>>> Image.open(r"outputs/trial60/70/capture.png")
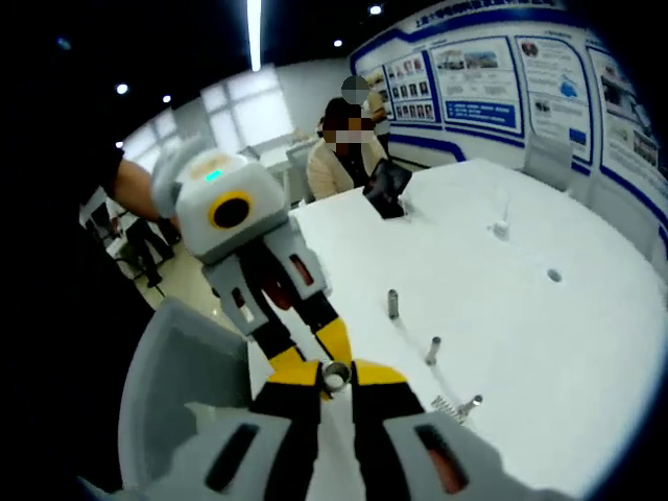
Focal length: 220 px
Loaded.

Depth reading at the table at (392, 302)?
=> Approx. 1.0ft
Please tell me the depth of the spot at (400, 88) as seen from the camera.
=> Approx. 8.1ft
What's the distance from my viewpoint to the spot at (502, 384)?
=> Approx. 0.6ft
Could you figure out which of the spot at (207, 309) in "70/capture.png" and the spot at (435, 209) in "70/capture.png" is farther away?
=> The spot at (207, 309) in "70/capture.png"
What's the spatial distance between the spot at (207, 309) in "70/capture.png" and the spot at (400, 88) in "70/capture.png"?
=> Approx. 12.4ft
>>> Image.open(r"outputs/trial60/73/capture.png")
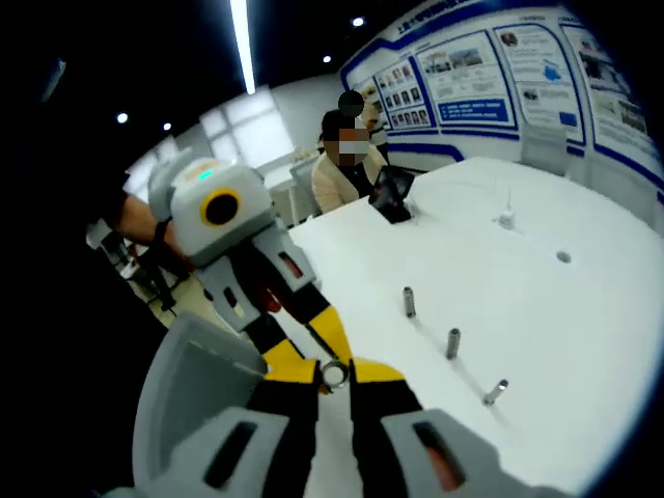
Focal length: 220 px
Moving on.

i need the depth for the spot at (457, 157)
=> Approx. 7.4ft
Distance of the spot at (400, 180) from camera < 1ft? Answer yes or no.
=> No
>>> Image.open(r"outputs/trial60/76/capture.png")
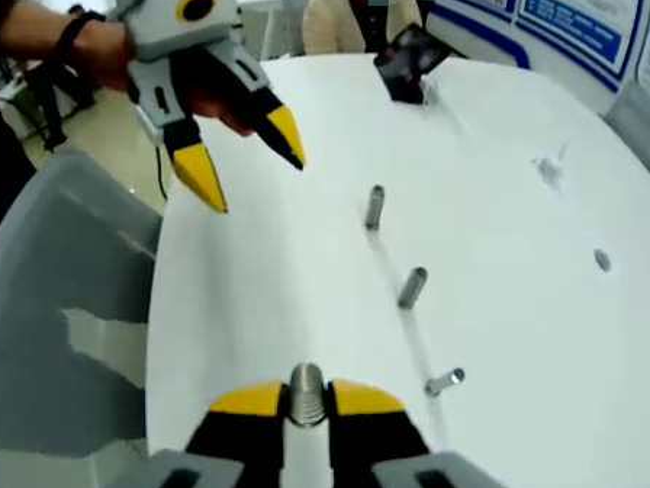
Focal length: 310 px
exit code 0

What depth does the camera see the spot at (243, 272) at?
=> Approx. 1.0ft
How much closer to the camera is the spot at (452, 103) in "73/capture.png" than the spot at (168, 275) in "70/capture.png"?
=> 1.9ft
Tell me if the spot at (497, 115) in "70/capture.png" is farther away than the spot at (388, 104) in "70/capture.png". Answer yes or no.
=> No
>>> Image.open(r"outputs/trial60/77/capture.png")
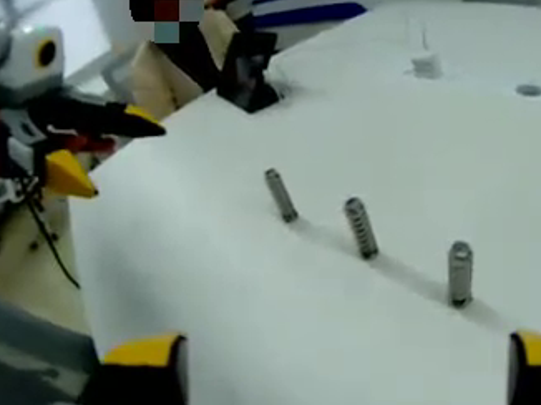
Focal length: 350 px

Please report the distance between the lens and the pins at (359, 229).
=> Approx. 0.8ft
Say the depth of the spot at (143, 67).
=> Approx. 3.3ft
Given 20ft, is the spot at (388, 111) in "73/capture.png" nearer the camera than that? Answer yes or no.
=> Yes
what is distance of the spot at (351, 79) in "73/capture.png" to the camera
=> Approx. 10.7ft
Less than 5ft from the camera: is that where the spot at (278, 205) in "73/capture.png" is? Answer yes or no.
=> No
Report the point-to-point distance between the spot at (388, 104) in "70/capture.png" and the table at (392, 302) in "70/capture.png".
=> Approx. 12.6ft
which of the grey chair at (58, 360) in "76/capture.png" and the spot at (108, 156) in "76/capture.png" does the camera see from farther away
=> The spot at (108, 156) in "76/capture.png"
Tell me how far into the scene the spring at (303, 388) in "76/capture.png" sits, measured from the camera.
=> Approx. 0.4ft
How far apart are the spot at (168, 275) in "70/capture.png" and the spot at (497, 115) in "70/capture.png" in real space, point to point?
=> Approx. 14.2ft
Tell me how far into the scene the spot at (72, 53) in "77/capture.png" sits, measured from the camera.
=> Approx. 11.7ft
